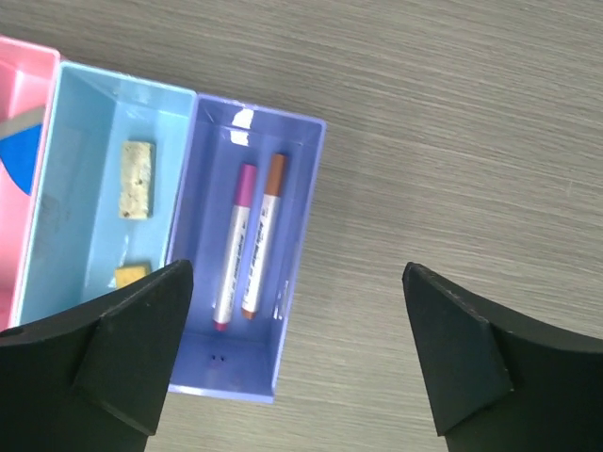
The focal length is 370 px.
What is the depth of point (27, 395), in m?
0.062
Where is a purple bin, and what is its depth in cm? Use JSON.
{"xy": [233, 363], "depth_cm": 24.3}
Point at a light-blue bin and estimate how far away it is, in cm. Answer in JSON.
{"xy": [104, 108], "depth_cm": 24.7}
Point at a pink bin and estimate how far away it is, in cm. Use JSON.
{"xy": [28, 65], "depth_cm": 23.0}
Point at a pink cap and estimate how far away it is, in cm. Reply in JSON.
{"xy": [243, 197], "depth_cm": 27.0}
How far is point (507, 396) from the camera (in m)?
0.074
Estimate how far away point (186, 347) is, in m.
0.253
